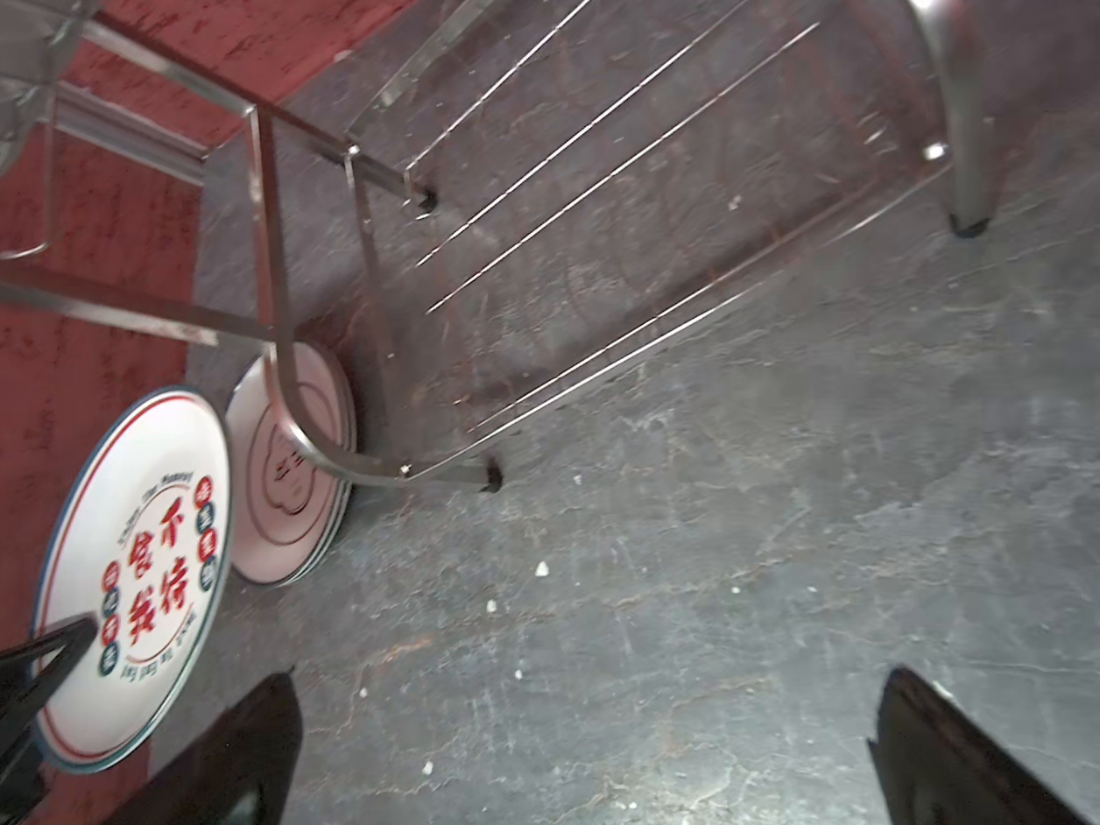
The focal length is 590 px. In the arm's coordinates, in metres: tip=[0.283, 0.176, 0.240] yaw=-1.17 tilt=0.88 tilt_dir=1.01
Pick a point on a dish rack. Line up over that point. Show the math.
Dish rack: pixel (708, 92)
Where the gripper would land: (858, 588)
Offset right in the picture ≈ -0.060 m
Offset up in the picture ≈ 0.269 m
Picture right, in the arm's axes = (cos(yaw), sin(yaw)) = (cos(-1.17), sin(-1.17)) = (0.390, -0.921)
Picture up, in the arm's axes = (-sin(yaw), cos(yaw)) = (0.921, 0.390)
Move = offset right × picture right + offset up × picture up = -0.060 × (0.390, -0.921) + 0.269 × (0.921, 0.390) = (0.224, 0.160) m
Target = tip + move = (0.283, 0.176) + (0.224, 0.160) = (0.507, 0.336) m
Distance to move = √(0.224² + 0.160²) = 0.275 m
Already lined up (within 0.02 m)? 0.275 ≥ 0.02, so no
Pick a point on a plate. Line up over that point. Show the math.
Plate: pixel (137, 555)
Where the gripper would land: (858, 588)
Offset right in the picture ≈ -0.380 m
Offset up in the picture ≈ 0.007 m
Picture right, in the arm's axes = (cos(yaw), sin(yaw)) = (cos(-1.17), sin(-1.17)) = (0.390, -0.921)
Picture up, in the arm's axes = (-sin(yaw), cos(yaw)) = (0.921, 0.390)
Move = offset right × picture right + offset up × picture up = -0.380 × (0.390, -0.921) + 0.007 × (0.921, 0.390) = (-0.142, 0.353) m
Target = tip + move = (0.283, 0.176) + (-0.142, 0.353) = (0.141, 0.529) m
Distance to move = √((-0.142)² + 0.353²) = 0.380 m
Already lined up (within 0.02 m)? 0.380 ≥ 0.02, so no
